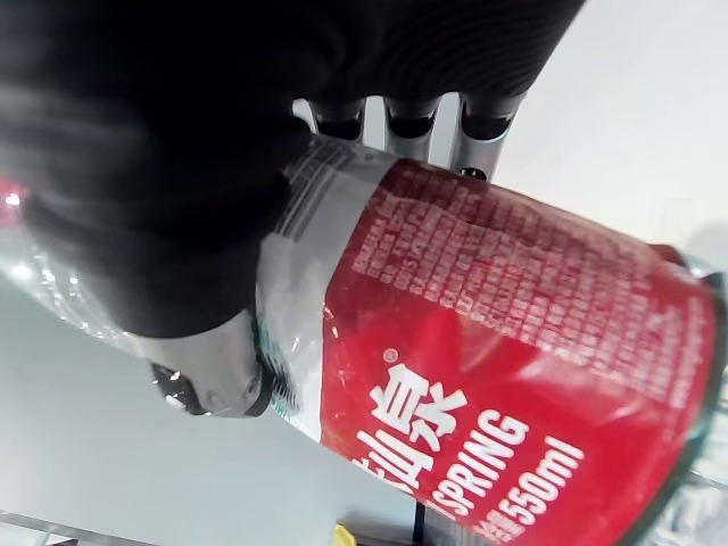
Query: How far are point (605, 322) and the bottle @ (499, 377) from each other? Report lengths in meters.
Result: My estimate is 0.022 m.
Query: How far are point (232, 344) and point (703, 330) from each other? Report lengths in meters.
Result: My estimate is 0.092 m.
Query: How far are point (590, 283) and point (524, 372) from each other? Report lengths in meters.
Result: My estimate is 0.022 m.
